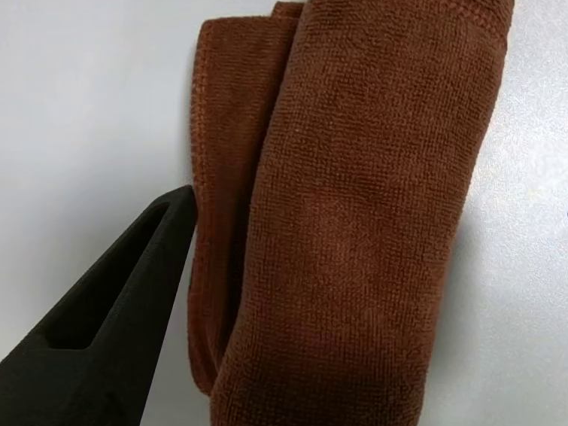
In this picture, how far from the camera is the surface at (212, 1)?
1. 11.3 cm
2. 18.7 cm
2
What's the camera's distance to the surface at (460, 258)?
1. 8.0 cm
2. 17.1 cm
2
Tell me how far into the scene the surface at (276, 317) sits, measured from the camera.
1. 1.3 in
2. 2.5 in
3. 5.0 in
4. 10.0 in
3
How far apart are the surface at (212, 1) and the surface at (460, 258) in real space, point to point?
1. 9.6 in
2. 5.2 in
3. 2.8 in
2
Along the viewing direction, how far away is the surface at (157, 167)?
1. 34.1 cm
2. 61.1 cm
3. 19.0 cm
3
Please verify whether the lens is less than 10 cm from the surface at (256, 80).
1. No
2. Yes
1
